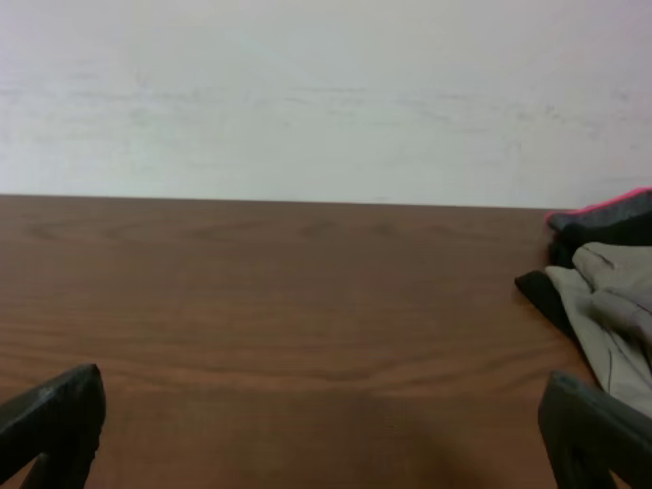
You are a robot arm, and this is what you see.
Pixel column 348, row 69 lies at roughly 21 in from the camera.
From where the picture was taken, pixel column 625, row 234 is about 19 in away.
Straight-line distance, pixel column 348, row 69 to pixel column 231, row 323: 14 in.
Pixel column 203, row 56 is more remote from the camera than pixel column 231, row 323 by 6 in.
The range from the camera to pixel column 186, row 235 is 21 in.
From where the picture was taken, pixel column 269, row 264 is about 19 in away.
